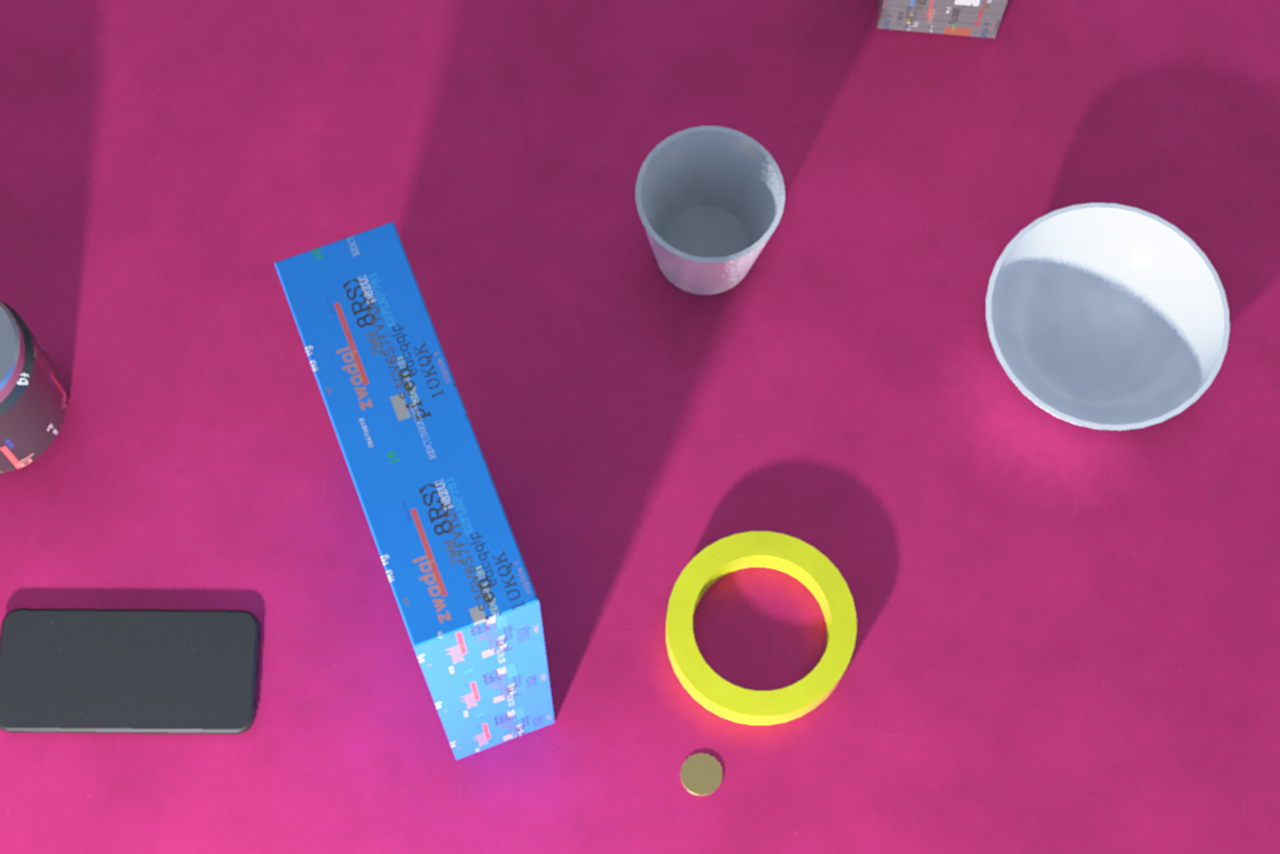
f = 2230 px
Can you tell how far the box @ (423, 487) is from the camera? ~0.98 m
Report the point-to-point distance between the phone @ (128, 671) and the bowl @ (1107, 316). ~0.59 m
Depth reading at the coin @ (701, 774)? ~1.21 m
